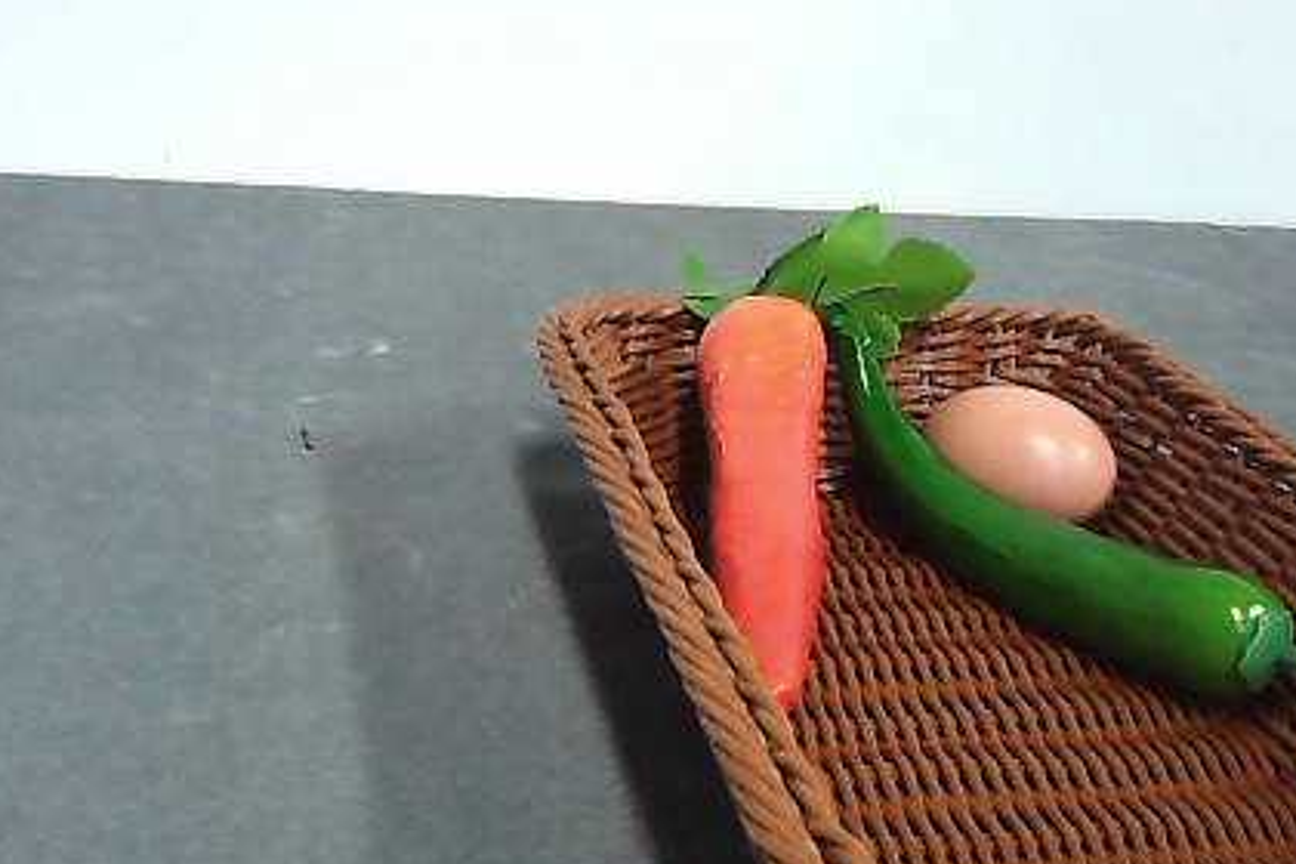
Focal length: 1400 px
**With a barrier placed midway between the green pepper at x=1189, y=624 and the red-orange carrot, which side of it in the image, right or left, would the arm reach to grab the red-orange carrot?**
left

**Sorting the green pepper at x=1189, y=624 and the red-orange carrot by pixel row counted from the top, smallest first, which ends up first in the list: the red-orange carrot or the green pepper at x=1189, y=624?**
the red-orange carrot

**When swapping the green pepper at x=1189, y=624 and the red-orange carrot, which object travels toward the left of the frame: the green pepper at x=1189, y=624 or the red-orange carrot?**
the green pepper

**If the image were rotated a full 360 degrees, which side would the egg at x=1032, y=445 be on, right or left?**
right

